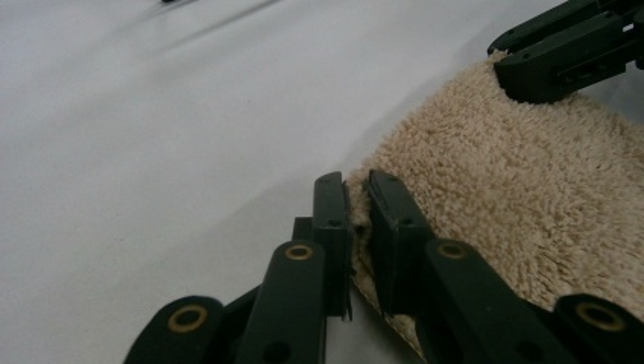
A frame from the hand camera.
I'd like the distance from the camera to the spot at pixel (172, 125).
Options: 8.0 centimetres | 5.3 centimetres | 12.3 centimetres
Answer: 12.3 centimetres
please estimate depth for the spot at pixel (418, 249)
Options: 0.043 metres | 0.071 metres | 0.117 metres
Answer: 0.071 metres
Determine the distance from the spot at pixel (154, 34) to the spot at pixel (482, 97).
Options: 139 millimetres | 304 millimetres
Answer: 139 millimetres
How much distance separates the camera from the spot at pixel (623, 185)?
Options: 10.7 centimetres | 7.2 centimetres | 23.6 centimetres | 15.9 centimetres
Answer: 10.7 centimetres
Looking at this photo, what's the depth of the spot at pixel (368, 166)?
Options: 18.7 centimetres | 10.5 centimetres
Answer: 10.5 centimetres
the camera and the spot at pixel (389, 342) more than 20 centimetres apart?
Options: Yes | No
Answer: No
